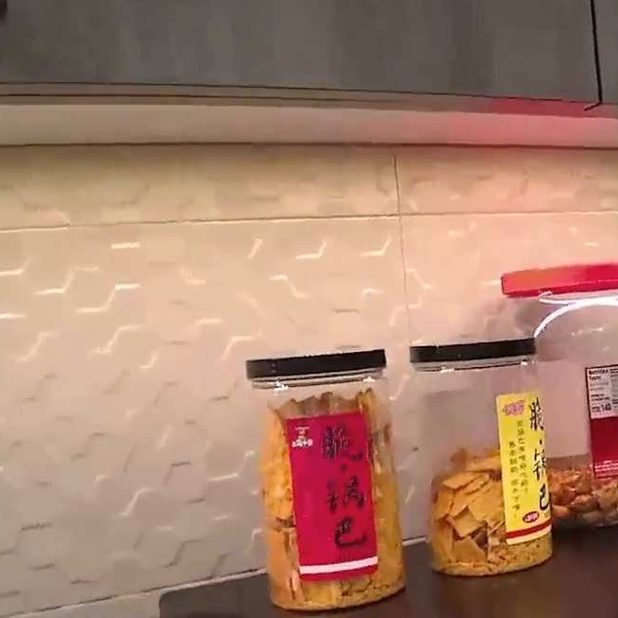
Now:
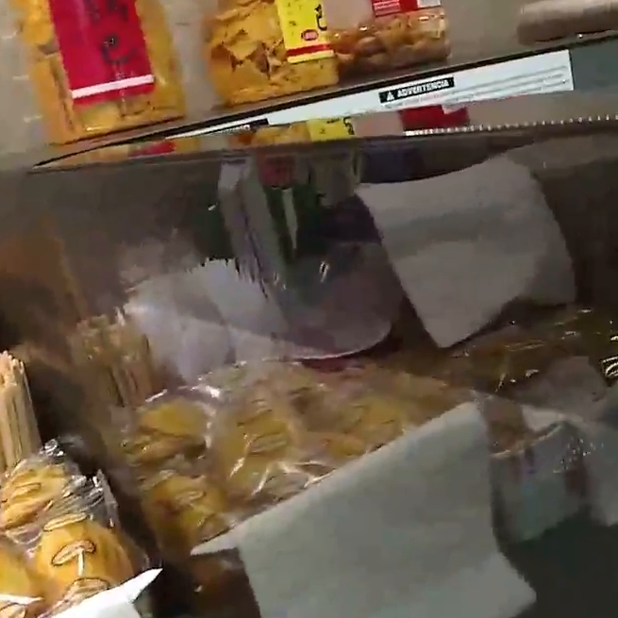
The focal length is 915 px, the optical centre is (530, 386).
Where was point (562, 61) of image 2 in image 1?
out of view
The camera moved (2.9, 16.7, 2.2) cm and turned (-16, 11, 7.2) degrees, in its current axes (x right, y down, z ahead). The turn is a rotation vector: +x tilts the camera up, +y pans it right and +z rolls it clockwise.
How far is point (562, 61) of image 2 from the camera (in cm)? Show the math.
Same point in image 1: out of view, so can't triangulate
Depth by eye ~ 60.1 cm
